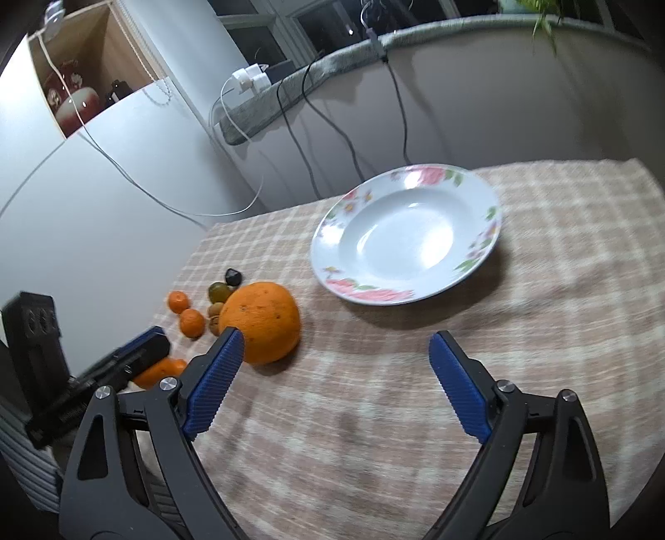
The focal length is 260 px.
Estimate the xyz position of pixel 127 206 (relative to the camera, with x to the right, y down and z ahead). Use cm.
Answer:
(-40.1, -10.8, 36.8)

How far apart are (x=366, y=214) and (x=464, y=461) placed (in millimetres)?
245

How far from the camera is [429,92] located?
1.144ft

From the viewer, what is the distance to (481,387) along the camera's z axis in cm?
6.8

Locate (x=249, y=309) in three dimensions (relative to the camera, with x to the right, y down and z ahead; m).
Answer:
(-0.068, 0.037, 0.193)

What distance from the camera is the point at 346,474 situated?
12.2cm

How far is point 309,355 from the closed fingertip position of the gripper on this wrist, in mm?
90

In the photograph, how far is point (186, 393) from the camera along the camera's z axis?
0.06m

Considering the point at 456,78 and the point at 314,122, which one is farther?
the point at 314,122

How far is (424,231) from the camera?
0.760 feet

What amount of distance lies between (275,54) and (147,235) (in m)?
1.00

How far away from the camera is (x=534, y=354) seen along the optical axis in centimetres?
12.0

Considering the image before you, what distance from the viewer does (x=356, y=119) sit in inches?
17.08

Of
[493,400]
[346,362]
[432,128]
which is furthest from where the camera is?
[432,128]

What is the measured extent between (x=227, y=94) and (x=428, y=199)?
0.63 m

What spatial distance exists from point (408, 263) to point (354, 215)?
8.9 cm

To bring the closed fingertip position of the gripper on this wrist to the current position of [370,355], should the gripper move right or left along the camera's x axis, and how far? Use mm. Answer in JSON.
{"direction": "right", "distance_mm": 26}

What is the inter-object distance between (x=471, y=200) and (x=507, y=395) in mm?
191

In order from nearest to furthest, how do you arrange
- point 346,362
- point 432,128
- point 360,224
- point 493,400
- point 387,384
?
point 493,400 < point 387,384 < point 346,362 < point 360,224 < point 432,128

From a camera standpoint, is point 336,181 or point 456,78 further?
point 336,181

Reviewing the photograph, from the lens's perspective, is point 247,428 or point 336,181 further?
point 336,181

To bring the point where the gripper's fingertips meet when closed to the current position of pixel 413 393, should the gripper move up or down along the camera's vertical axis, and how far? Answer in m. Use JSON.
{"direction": "down", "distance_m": 0.049}

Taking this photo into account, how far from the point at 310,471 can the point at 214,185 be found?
0.61 m

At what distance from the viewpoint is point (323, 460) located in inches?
5.30

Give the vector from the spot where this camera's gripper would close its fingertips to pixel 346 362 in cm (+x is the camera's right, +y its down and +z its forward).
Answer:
(0.8, 4.0, 5.6)

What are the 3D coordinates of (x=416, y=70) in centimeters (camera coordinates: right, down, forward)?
(13.7, -32.2, 32.4)

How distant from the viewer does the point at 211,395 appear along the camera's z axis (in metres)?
0.07
